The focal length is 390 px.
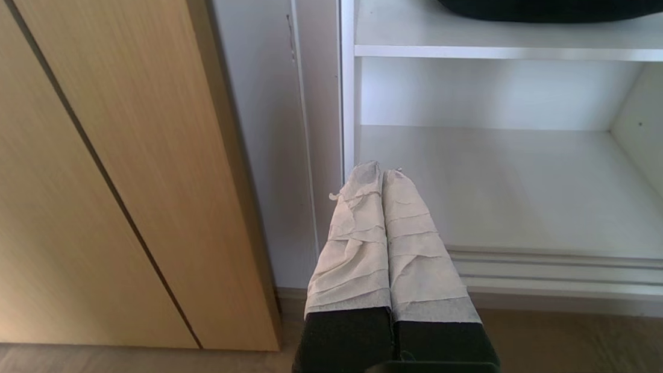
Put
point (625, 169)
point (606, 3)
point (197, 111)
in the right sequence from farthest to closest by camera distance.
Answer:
point (625, 169) → point (606, 3) → point (197, 111)

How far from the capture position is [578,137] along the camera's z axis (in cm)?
99.8

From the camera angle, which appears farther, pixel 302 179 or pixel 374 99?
pixel 374 99

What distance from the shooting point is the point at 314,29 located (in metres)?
0.46

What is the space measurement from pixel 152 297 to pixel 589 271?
0.83 m

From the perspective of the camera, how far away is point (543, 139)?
1004 mm

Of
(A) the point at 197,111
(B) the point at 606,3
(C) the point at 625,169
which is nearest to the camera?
(A) the point at 197,111

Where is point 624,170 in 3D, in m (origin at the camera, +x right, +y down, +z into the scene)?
(0.702, -0.039, 0.918)

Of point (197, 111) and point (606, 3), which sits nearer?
point (197, 111)

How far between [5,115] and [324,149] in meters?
0.38

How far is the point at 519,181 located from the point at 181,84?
0.80m

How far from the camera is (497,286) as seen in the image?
0.77 meters

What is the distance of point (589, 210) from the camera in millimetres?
852

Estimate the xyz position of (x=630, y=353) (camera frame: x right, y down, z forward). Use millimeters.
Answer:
(515, 288, 654)

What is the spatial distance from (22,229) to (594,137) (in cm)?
122.1

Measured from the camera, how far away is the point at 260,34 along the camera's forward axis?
46.0 centimetres

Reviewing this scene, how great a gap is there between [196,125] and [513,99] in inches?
34.67

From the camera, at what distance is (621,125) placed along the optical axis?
1.03m

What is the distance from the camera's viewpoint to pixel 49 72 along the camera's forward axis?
396mm

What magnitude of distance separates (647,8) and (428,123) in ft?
1.77

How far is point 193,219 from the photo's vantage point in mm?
533

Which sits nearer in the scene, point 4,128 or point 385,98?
point 4,128

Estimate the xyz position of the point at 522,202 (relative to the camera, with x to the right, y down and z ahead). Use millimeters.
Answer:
(435, 36, 881)
